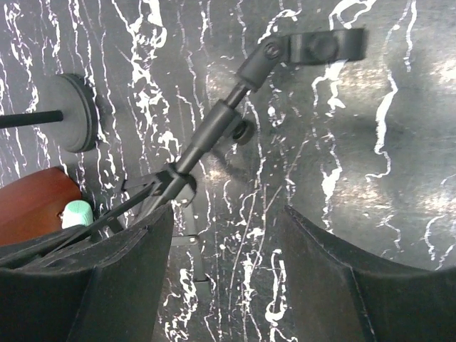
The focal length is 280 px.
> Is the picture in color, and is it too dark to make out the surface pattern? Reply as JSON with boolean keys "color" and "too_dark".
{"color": true, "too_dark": false}
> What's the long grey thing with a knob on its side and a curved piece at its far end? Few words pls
a jointed rod or stand arm
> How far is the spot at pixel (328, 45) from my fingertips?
Around 139 mm
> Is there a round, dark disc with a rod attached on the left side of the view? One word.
Yes
